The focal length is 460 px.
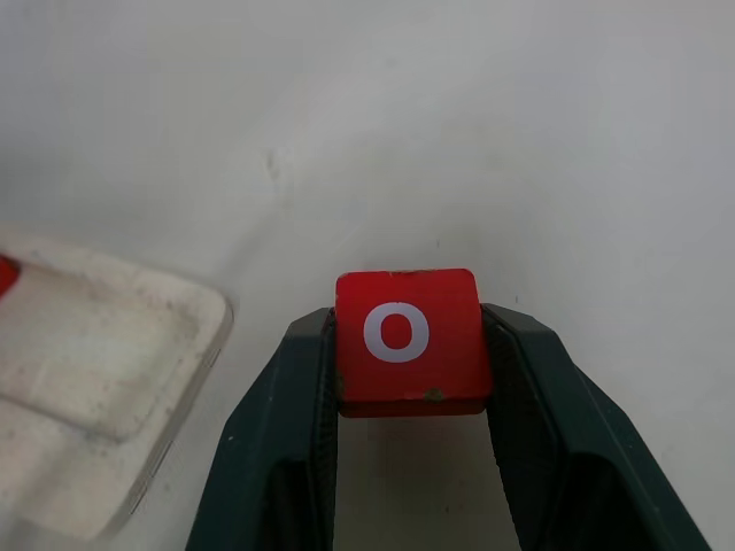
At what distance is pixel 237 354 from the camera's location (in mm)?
116

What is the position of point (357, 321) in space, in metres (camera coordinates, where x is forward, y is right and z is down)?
(0.090, -0.001, 0.009)

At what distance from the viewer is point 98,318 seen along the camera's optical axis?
121mm

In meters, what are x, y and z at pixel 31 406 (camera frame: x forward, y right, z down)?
(0.108, -0.080, 0.032)

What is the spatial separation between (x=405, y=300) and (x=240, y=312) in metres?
0.05

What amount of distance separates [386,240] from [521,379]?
7.4cm

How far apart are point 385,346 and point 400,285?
1.4cm

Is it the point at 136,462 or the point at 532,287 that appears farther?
the point at 532,287

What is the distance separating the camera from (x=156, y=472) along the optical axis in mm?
100

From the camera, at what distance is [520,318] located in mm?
86

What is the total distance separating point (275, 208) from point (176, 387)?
62mm

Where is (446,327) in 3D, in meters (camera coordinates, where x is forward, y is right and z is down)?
(0.088, 0.017, 0.010)

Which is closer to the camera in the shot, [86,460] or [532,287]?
[86,460]

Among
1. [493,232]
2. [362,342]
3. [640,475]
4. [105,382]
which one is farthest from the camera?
[493,232]

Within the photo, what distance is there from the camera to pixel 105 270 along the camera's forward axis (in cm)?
12.9

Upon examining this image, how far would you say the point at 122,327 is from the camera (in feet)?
0.39

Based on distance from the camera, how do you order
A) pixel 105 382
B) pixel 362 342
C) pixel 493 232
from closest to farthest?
pixel 362 342
pixel 105 382
pixel 493 232

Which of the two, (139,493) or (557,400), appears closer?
(557,400)

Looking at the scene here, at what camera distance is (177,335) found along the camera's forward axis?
11.7cm

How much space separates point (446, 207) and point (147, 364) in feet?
0.32

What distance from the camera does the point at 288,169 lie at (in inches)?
6.07

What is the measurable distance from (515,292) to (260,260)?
0.07 metres

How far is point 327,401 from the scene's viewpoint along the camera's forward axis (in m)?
0.07
